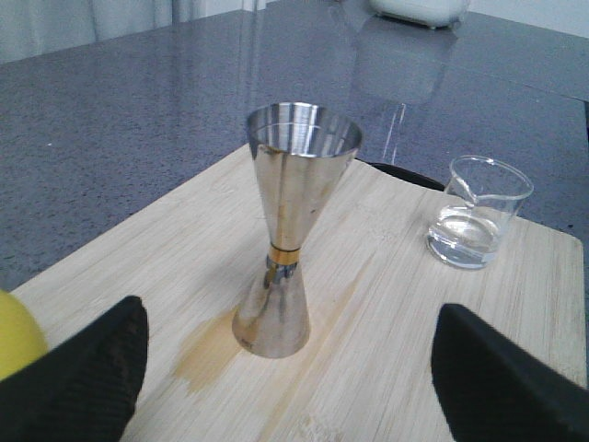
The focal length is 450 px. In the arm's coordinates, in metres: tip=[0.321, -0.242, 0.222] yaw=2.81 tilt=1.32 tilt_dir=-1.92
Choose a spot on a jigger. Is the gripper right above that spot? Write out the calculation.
Jigger: pixel (304, 145)
Where the gripper would land: below the image
Offset right in the image ≈ 0.004 m
Offset up in the image ≈ 0.092 m
Image right, in the arm's axes = (cos(yaw), sin(yaw)) = (cos(2.81), sin(2.81)) = (-0.946, 0.326)
Image up, in the arm's axes = (-sin(yaw), cos(yaw)) = (-0.326, -0.946)
Move = offset right * image right + offset up * image up = 0.004 * (-0.946, 0.326) + 0.092 * (-0.326, -0.946) = (-0.034, -0.086) m
New position = tip + move = (0.321, -0.242) + (-0.034, -0.086) = (0.287, -0.328) m
Length of the move = sqrt((-0.034)^2 + (-0.086)^2) = 0.092 m
Lined up (within 0.02 m)? 0.092 >= 0.02, so no
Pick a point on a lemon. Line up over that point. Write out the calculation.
Lemon: pixel (23, 344)
Where the gripper would land: below the image
Offset right in the image ≈ -0.088 m
Offset up in the image ≈ 0.025 m
Image right, in the arm's axes = (cos(yaw), sin(yaw)) = (cos(2.81), sin(2.81)) = (-0.946, 0.326)
Image up, in the arm's axes = (-sin(yaw), cos(yaw)) = (-0.326, -0.946)
Move = offset right * image right + offset up * image up = -0.088 * (-0.946, 0.326) + 0.025 * (-0.326, -0.946) = (0.075, -0.052) m
New position = tip + move = (0.321, -0.242) + (0.075, -0.052) = (0.396, -0.294) m
Length of the move = sqrt(0.075^2 + (-0.052)^2) = 0.091 m
Lined up before moving (within 0.02 m)? 0.091 >= 0.02, so no
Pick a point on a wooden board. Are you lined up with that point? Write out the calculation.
Wooden board: pixel (189, 253)
Where the gripper would land: below the image
Offset right in the image ≈ -0.053 m
Offset up in the image ≈ 0.129 m
Image right, in the arm's axes = (cos(yaw), sin(yaw)) = (cos(2.81), sin(2.81)) = (-0.946, 0.326)
Image up, in the arm's axes = (-sin(yaw), cos(yaw)) = (-0.326, -0.946)
Move = offset right * image right + offset up * image up = -0.053 * (-0.946, 0.326) + 0.129 * (-0.326, -0.946) = (0.008, -0.139) m
New position = tip + move = (0.321, -0.242) + (0.008, -0.139) = (0.329, -0.381) m
Length of the move = sqrt(0.008^2 + (-0.139)^2) = 0.139 m
Lined up (within 0.02 m)? 0.139 >= 0.02, so no
